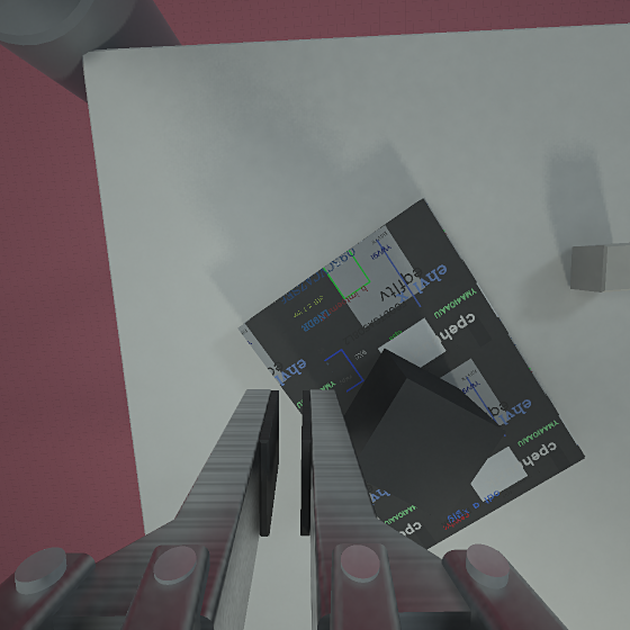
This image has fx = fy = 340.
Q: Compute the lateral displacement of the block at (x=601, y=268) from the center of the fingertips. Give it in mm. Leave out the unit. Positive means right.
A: 170
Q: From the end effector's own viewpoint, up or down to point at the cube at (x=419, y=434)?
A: down
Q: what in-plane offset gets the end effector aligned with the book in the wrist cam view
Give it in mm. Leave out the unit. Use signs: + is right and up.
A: 80, 7
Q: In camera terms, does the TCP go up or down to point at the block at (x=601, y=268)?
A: up
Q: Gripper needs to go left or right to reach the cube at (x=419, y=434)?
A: right
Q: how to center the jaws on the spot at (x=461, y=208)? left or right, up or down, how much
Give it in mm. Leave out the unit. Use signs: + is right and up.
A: 101, 80
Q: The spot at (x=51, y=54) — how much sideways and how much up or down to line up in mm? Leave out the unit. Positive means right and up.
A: -137, 163
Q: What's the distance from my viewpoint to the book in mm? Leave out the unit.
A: 205
